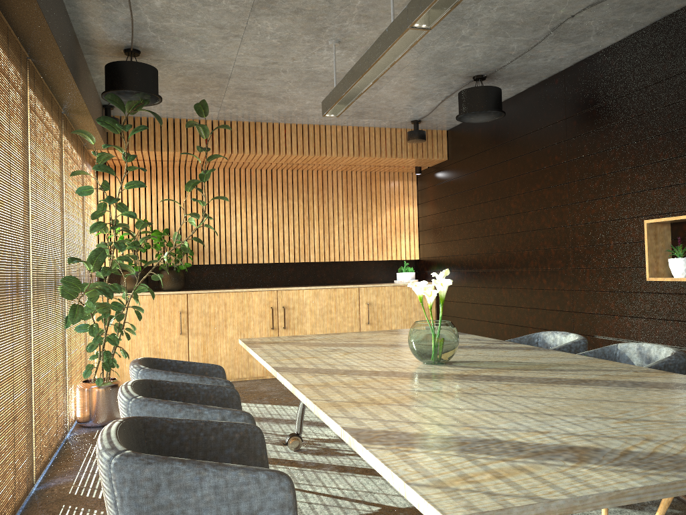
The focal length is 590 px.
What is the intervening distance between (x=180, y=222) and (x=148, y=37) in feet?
13.6

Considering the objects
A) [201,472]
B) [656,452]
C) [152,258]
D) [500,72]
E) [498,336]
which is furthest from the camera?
[152,258]

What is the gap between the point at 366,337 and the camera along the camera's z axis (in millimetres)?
4874

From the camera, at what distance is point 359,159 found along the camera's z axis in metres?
8.48

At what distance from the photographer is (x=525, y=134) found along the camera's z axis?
6.79 m

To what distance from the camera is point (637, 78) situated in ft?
17.0

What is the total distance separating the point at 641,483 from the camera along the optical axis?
1.47 meters

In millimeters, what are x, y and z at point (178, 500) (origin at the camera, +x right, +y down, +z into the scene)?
(-515, 760, 1860)

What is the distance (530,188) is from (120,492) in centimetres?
583

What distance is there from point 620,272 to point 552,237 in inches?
41.2

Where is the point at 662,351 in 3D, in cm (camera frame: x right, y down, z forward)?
(203, 59, 376)

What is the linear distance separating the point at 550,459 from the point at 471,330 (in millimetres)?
6561

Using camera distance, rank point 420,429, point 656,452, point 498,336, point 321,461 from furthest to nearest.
point 498,336
point 321,461
point 420,429
point 656,452

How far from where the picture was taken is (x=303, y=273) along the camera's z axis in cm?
937

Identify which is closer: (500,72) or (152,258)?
(500,72)

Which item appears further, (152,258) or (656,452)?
(152,258)

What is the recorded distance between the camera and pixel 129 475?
1834 millimetres

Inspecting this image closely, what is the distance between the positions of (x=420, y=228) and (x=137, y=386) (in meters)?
7.09

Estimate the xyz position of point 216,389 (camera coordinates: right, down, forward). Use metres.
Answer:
(-0.72, 0.75, 3.37)

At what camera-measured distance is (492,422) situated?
2085mm

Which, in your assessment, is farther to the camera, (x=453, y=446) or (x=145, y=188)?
(x=145, y=188)

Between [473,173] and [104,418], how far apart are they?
17.5ft

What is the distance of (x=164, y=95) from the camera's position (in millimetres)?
6628
